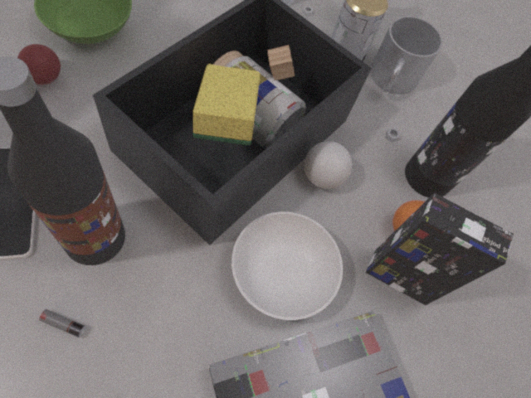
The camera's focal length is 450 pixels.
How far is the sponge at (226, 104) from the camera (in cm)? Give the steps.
True size ~ 6.7 cm
Edge pixels: (196, 100), (255, 108)
Apparent size = sqrt((255 - 196)**2 + (108 - 100)**2) = 60 px
Depth = focal length * true size / apparent size = 450 * 6.7 / 60 = 50.2 cm
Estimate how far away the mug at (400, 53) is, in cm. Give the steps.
True size ~ 8.3 cm
Edge pixels: (380, 44), (428, 67)
Apparent size = sqrt((428 - 380)**2 + (67 - 44)**2) = 53 px
Depth = focal length * true size / apparent size = 450 * 8.3 / 53 = 70.5 cm
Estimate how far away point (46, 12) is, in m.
0.693
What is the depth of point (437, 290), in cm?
54.1
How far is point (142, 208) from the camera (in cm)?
59.6
